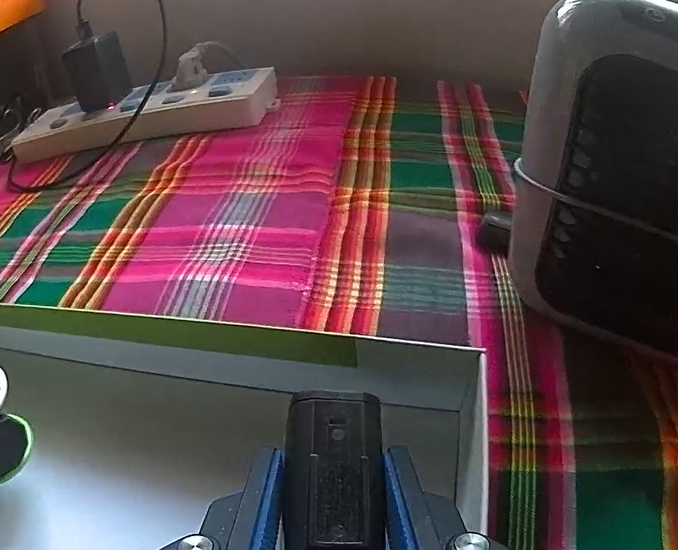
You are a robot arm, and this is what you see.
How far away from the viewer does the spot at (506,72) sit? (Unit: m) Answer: 0.386
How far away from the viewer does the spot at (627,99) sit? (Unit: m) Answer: 0.104
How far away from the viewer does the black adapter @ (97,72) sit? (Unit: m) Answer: 0.316
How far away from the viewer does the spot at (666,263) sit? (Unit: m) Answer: 0.121
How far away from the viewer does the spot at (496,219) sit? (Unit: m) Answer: 0.210
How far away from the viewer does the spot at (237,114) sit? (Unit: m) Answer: 0.316
